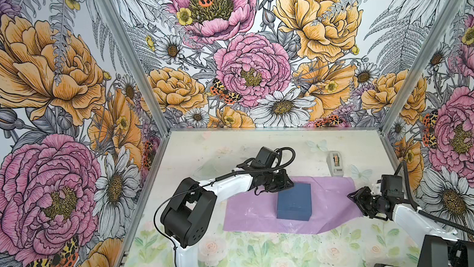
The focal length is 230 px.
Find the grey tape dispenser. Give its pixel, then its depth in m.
(334, 158), 1.061 m
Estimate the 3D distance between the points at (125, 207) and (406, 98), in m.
1.342
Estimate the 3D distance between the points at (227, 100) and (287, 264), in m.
0.777
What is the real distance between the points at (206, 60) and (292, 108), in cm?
47.3
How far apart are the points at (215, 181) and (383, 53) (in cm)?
89.1
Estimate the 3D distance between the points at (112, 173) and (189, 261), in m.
0.500
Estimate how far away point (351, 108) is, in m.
1.195
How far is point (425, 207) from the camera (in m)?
0.977
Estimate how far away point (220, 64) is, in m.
1.009
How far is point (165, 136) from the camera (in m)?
1.279
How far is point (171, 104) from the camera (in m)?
1.166
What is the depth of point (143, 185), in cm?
107.7
